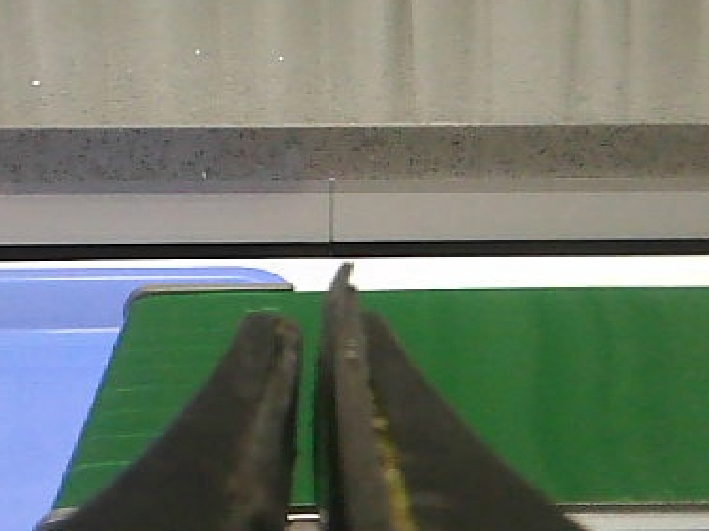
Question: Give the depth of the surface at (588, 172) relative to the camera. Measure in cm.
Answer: 61.5cm.

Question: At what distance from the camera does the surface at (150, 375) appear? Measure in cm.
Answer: 38.5cm.

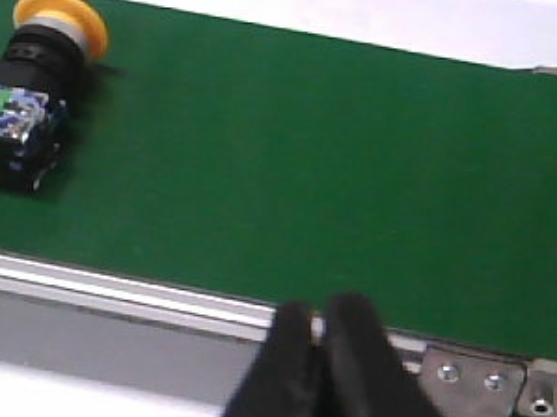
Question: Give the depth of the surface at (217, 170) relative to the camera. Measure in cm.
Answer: 34.7cm.

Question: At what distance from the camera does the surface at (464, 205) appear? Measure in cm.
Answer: 34.1cm.

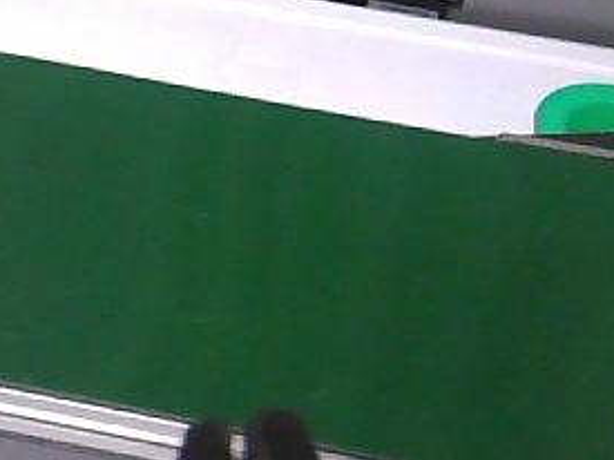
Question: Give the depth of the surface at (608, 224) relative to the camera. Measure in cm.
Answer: 38.0cm.

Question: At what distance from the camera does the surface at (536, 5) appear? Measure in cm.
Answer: 57.5cm.

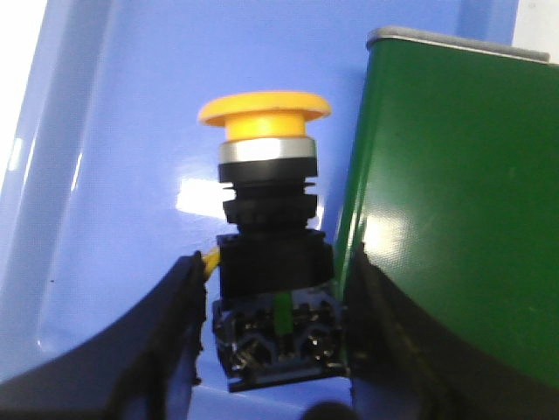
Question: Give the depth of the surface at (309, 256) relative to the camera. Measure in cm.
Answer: 11.9cm.

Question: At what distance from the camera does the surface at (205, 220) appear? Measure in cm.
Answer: 26.5cm.

